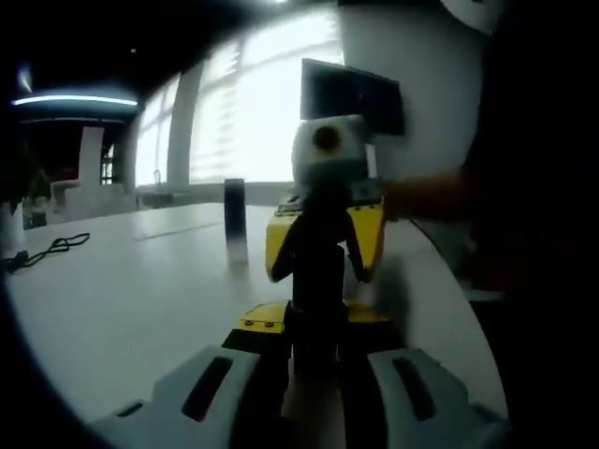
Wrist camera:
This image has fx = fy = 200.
The distance of the dark cap at [235, 207] from the dark bottle at [316, 281] is about 20.0 cm.
From the viewpoint of this photo, the dark bottle at [316, 281] is 9.9 cm away.
With the surface at [208, 328] set to zero depth, the surface at [222, 308] sits at 3.5 cm.
Of the dark cap at [235, 207] and the surface at [259, 249], the lower depth value goes to the dark cap at [235, 207].
